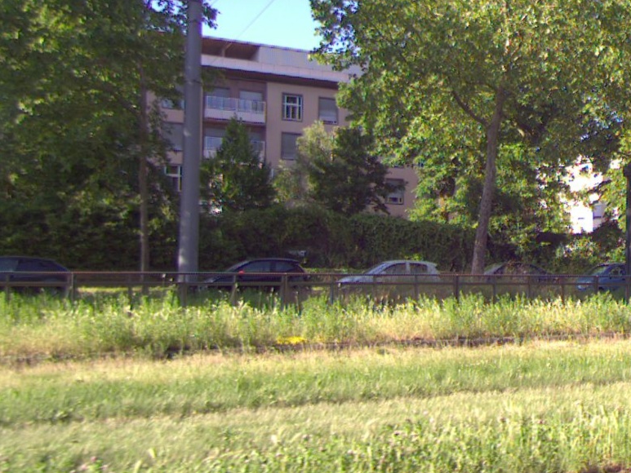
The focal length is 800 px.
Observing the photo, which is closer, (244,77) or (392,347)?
(392,347)

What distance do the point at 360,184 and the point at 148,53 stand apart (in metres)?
22.8

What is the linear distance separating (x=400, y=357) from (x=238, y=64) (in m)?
67.6

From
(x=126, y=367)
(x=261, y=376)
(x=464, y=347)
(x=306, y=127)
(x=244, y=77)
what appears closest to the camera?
(x=261, y=376)

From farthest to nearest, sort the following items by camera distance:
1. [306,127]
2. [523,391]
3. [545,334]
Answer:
[306,127]
[545,334]
[523,391]

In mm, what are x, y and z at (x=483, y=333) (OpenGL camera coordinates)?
(2486, -1404, -11779)

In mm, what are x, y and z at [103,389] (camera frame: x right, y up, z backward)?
(-1766, -1273, -7517)

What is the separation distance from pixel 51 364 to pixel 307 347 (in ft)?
9.96

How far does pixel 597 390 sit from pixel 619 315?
20.3 feet

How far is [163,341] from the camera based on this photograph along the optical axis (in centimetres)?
1074

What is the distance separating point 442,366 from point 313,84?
71733 mm

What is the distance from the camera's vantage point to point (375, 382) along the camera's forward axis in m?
7.74

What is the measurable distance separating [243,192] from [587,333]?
4454 centimetres

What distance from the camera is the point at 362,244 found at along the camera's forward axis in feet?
135

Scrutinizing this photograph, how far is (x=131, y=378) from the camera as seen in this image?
8002mm

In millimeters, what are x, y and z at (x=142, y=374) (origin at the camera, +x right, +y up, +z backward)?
(-1702, -1362, -8812)

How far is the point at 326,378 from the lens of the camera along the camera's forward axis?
788cm

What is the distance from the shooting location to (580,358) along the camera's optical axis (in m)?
8.91

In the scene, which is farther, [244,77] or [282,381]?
[244,77]

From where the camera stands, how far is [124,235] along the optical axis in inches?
1426

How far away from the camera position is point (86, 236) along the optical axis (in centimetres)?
3592

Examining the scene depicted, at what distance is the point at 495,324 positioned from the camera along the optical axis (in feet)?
40.0

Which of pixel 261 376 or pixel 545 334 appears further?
pixel 545 334
